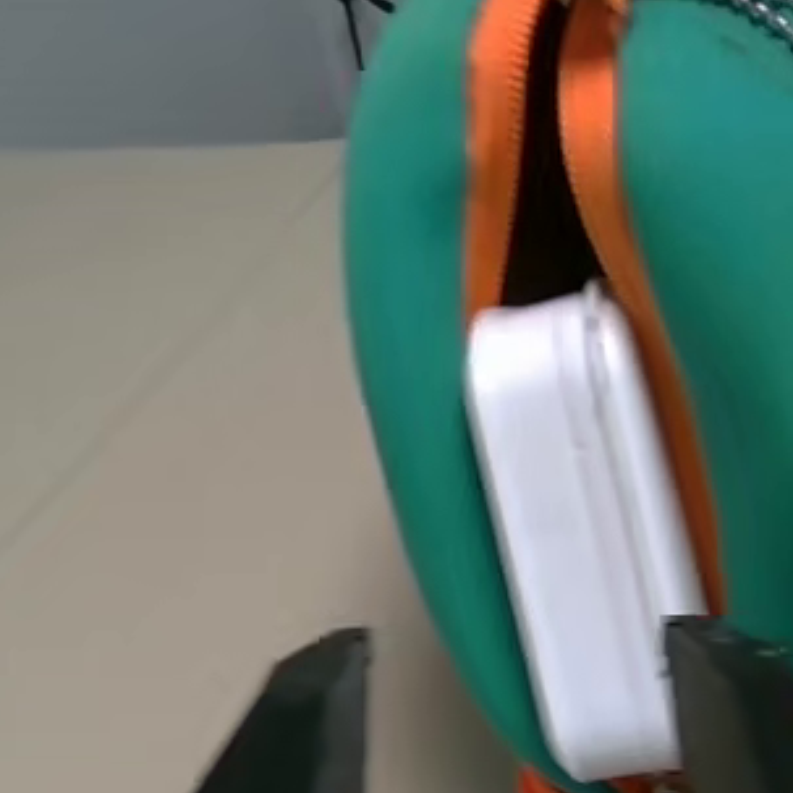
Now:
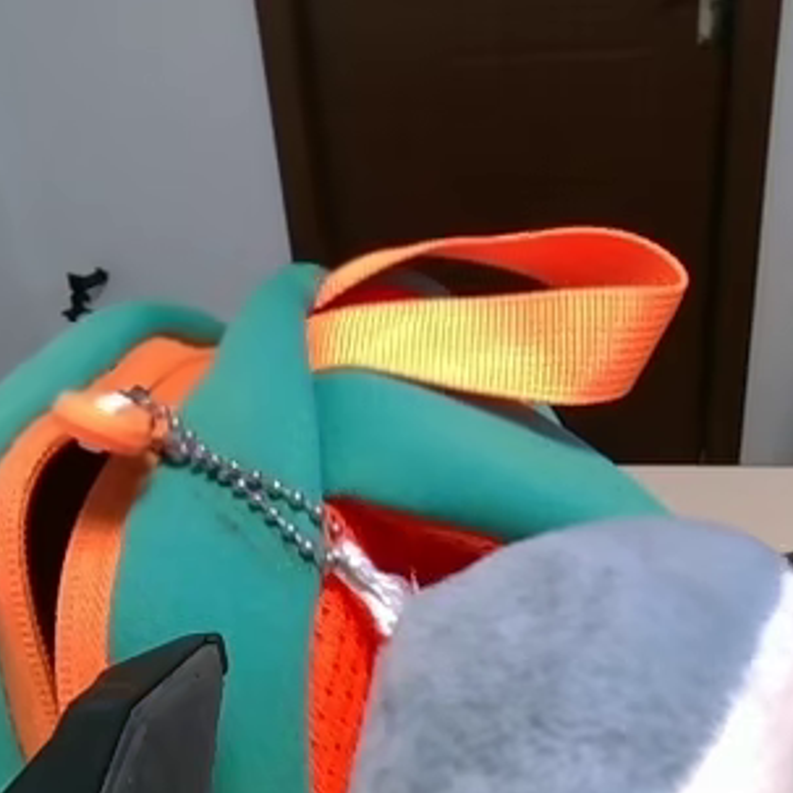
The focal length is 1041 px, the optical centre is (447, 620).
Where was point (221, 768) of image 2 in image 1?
[730, 288]
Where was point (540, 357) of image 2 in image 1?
out of view
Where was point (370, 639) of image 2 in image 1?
out of view
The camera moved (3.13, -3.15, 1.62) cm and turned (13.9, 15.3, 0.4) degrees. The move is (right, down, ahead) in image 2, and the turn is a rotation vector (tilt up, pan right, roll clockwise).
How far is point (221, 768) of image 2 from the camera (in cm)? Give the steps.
Match in image 1: (730, 288)
Lens distortion: small
Without the rotation = (730, 288) rotated by (-13.9, -15.3, -0.4) degrees = (437, 558)
Disparity in x = 437 - 221 = 216 px
Pixels from centre = 437 - 447 = -10 px
Depth = (focal length × move right - pixels from centre × move ahead) / disparity = (1041 × 3.13 - (-10) × 1.62) / 216 = (3258.33 - (-16.2)) / 216 = 3274.53 / 216 = 15.2 cm
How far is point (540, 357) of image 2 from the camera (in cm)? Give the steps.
Match in image 1: out of view, so can't triangulate
Depth ≈ 19.0 cm
